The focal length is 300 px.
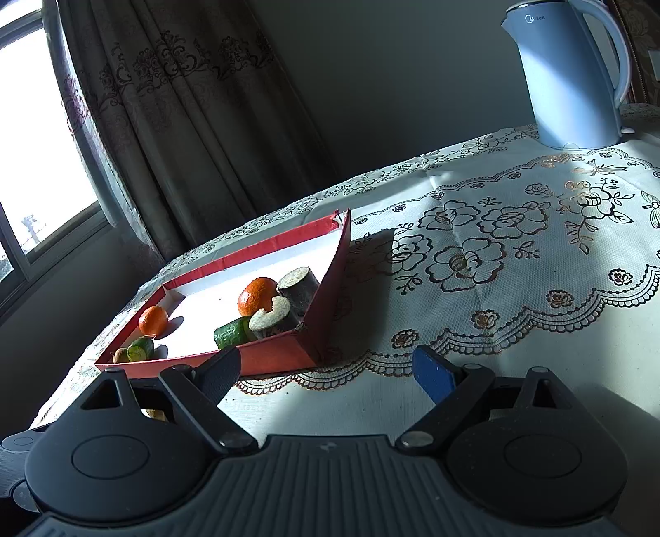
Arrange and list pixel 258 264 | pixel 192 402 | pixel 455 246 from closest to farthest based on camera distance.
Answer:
pixel 192 402 < pixel 455 246 < pixel 258 264

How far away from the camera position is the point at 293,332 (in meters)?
0.187

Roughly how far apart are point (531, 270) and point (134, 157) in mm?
932

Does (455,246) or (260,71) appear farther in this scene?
(260,71)

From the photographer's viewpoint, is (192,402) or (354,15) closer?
(192,402)

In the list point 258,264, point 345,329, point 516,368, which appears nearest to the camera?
point 516,368

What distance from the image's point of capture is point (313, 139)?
50.24 inches

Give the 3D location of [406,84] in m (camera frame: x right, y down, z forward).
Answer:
(0.313, -0.747, 1.023)

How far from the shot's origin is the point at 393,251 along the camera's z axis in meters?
0.288

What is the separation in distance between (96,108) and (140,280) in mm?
567

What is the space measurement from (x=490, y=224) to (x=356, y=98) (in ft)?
3.640

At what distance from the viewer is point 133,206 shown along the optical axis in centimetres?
73.6

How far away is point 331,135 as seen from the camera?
1.261 metres

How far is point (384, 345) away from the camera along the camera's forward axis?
19.2cm

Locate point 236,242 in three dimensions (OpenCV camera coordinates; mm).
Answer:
(-171, -62, 570)

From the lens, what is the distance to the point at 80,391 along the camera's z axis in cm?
33.8

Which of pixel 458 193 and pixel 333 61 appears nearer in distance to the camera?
pixel 458 193

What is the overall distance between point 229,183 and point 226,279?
64.5 cm

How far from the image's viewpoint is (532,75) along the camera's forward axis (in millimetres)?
310

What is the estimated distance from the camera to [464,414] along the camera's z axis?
0.215ft

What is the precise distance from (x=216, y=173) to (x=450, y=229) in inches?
33.17

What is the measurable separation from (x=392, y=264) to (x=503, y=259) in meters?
0.099

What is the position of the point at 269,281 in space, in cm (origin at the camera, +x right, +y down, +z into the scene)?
(-4.9, 0.5, 26.8)
